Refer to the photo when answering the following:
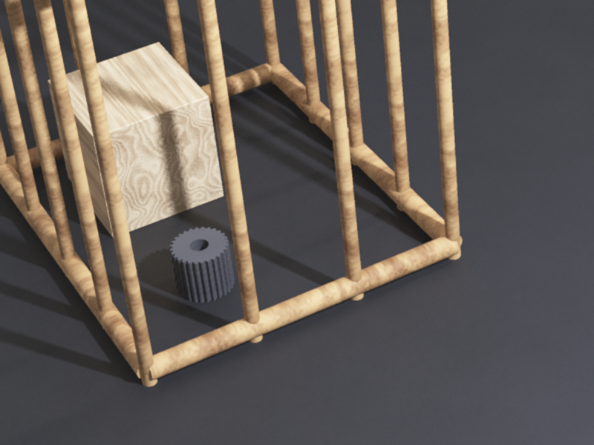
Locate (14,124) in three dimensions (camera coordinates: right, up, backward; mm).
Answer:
(-133, 46, -873)

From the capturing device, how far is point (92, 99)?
72.0cm

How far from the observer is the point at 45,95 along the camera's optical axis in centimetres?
100.7

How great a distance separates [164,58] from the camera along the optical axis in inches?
35.92

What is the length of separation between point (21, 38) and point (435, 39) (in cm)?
17.7

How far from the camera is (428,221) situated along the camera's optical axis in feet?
2.849

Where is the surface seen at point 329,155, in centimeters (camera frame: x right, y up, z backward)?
(1.6, 3.4, -93.7)

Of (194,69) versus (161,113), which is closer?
(161,113)

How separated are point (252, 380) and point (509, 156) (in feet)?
0.646

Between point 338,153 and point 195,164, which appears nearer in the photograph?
point 338,153

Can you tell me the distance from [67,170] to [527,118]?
9.24 inches

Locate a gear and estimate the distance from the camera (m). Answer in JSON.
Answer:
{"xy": [202, 264], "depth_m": 0.840}

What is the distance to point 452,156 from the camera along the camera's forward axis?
826mm

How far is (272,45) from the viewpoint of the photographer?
3.212 ft

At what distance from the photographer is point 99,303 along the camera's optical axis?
83.6cm

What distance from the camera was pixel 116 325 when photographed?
828 mm

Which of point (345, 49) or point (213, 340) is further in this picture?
point (345, 49)

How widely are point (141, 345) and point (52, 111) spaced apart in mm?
235
